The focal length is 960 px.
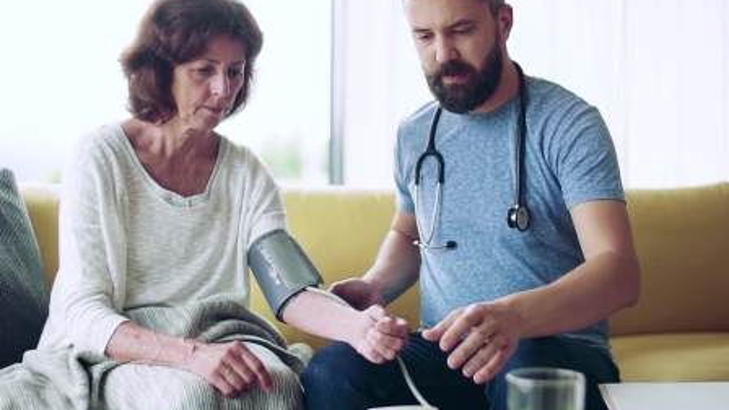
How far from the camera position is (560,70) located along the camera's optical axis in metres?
3.71

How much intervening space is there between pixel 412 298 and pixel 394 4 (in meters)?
1.33

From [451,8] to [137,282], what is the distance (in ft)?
2.76

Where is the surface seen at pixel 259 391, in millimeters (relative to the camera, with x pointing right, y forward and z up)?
(-191, 1758, -339)

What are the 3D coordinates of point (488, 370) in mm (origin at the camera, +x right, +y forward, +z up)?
(189, 1466, -250)

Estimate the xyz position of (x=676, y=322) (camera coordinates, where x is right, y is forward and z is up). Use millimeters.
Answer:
(906, 2810, -343)

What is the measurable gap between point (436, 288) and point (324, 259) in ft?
2.12

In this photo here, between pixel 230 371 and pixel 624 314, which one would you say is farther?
pixel 624 314

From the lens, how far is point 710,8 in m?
3.83

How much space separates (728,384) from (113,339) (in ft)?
3.53

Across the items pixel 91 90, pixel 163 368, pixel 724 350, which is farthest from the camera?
pixel 91 90

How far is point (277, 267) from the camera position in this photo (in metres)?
1.95

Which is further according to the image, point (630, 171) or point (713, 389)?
point (630, 171)

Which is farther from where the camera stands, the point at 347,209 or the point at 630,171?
the point at 630,171

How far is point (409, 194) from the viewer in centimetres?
214

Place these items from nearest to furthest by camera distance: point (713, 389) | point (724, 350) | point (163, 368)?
point (713, 389)
point (163, 368)
point (724, 350)

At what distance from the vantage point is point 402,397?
5.80ft

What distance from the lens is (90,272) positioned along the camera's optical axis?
1.87 metres

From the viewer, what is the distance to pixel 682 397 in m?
1.43

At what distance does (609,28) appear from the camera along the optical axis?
12.2ft

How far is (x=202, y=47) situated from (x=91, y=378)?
69 centimetres

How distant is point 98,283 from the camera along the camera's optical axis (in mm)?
1870

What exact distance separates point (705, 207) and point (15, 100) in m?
2.31
